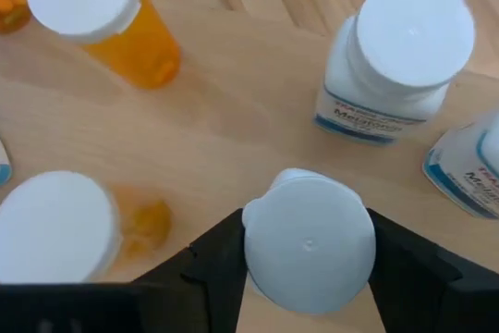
### Suppose the orange bottle at (117, 28) is to be moved into the white bottle at (403, 46)'s column of the photo. Is the needed shift toward the right?
[A] no
[B] yes
[B] yes

### In a sideways sweep starting at the far right edge of the camera view, does the gripper line up with the orange bottle at (117, 28) after or before its current spot?
[A] before
[B] after
[B] after

### If you stood beside the camera facing the same way as the lens, which side is the white cap at (87, 21) on, left or right?
[A] right
[B] left
[B] left

### Which way would a fan aimed from the white cap at (87, 21) at the white bottle at (403, 46) push the air, left or right as seen by the camera?
[A] left
[B] right
[B] right

